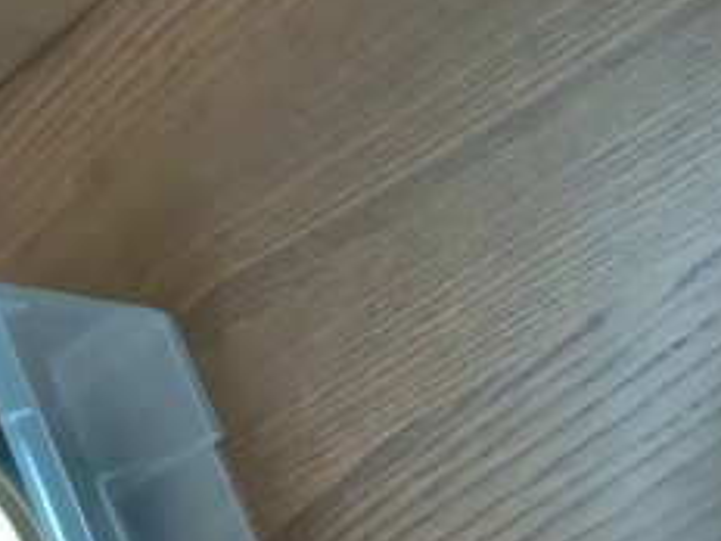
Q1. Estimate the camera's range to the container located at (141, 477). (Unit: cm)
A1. Approximately 41.7 cm.

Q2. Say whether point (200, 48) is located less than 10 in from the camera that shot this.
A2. No.

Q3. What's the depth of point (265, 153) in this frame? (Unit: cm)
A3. Approximately 46.6 cm.

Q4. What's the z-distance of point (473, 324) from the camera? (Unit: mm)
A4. Approximately 419 mm.

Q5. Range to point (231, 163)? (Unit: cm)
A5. Approximately 47.4 cm.

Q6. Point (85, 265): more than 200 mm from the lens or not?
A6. Yes.

